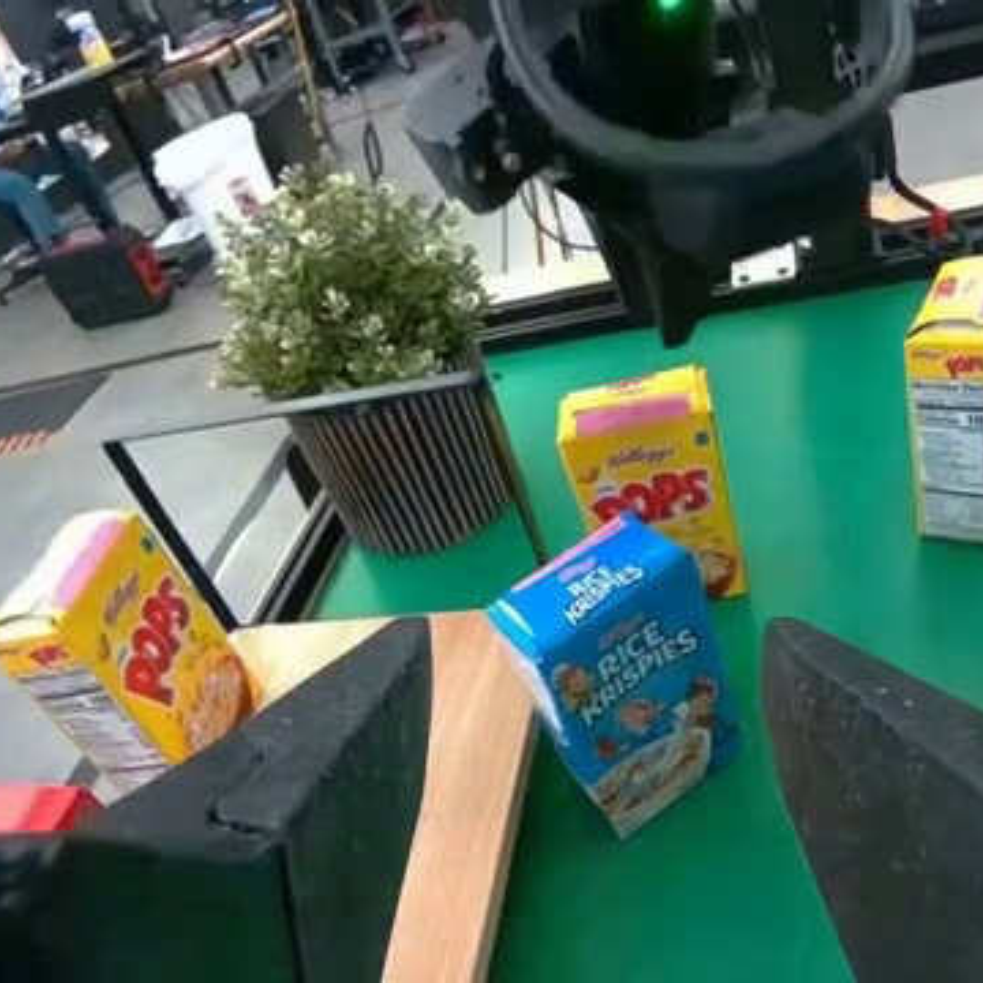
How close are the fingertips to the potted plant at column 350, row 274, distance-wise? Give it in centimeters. 41.6
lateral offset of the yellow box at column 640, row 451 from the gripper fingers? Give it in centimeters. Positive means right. 4.6
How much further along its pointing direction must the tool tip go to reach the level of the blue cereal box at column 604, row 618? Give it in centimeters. 19.1
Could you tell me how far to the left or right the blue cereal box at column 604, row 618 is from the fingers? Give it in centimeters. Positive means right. 2.1
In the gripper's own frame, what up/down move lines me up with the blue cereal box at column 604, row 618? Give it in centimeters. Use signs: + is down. 9.5
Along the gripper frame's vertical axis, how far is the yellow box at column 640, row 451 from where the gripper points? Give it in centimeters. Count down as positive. 6.6
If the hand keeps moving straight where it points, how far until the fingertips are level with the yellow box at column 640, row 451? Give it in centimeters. 30.4
